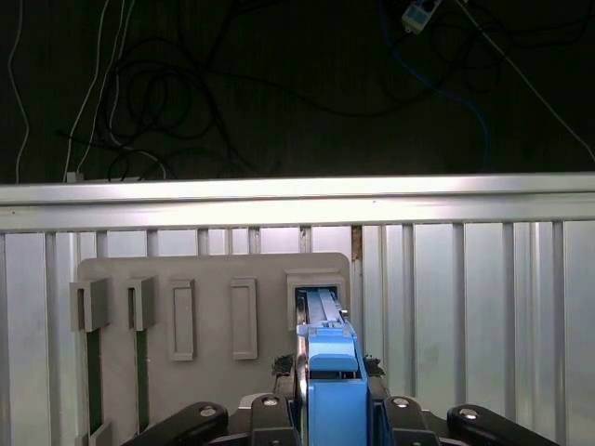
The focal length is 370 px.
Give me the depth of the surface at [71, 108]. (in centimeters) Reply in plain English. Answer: Approximately 111.5 centimetres.
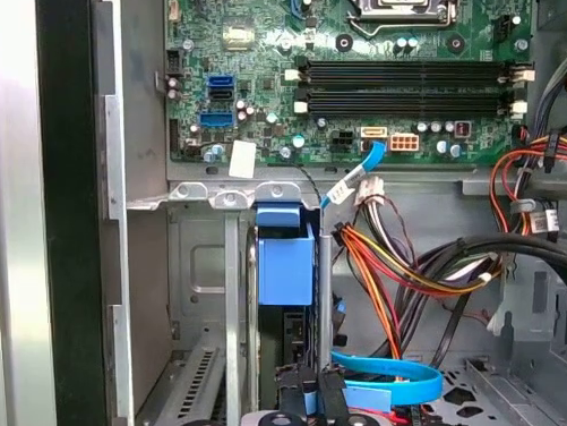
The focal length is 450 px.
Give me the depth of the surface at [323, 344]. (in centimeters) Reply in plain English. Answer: Approximately 18.8 centimetres.
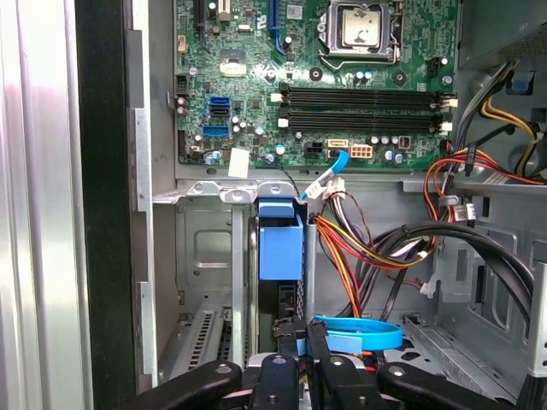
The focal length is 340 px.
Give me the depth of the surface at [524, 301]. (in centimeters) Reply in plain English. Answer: Approximately 20.3 centimetres.
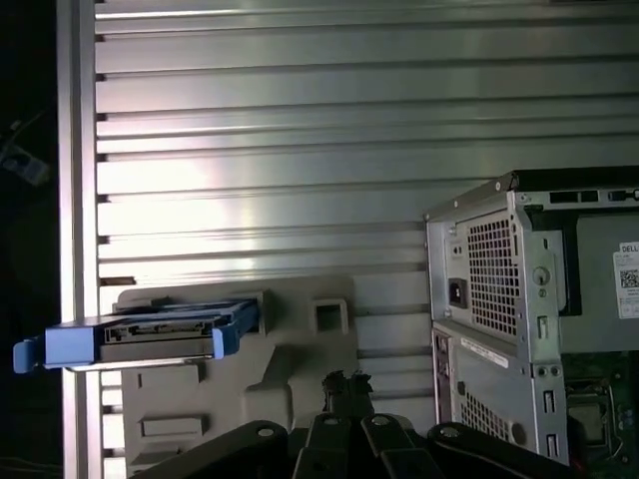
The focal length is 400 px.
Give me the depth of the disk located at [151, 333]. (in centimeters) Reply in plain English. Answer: Approximately 21.8 centimetres.
